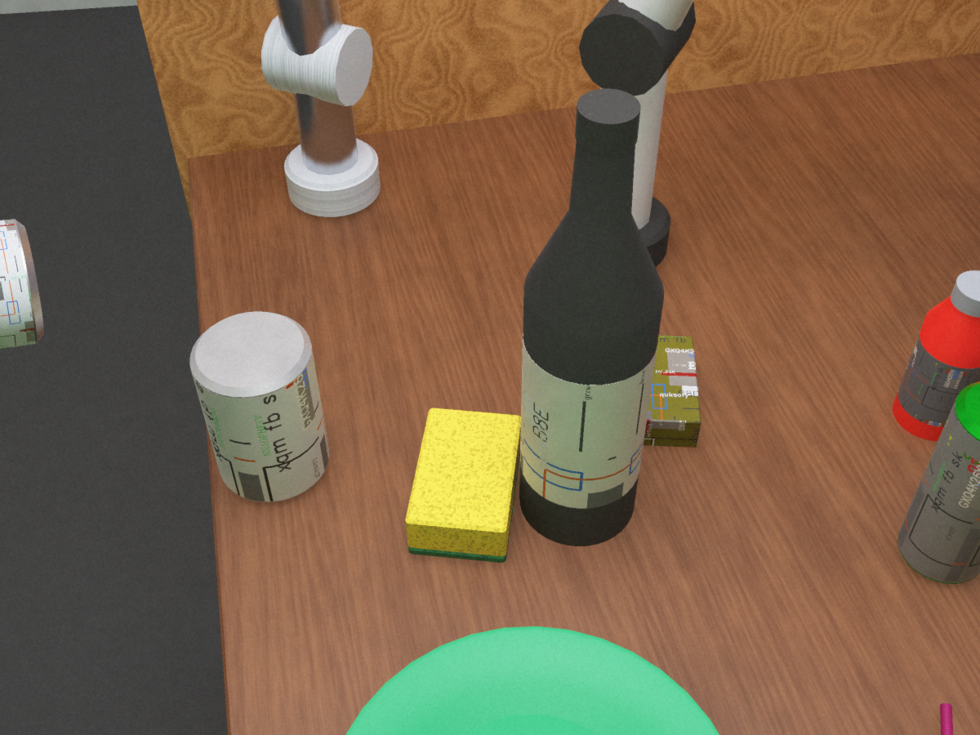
| less depth (point (536,214) vs point (677,731)) | point (677,731) |
| distance camera to point (55,479) | 1.752 m |
| the can seen at (261,405) distance from viewpoint | 0.672 m |
| the bottle seen at (590,340) range from camera | 0.586 m |
| the sponge seen at (465,486) distance to camera | 0.707 m |
| point (481,711) observed depth | 0.632 m |
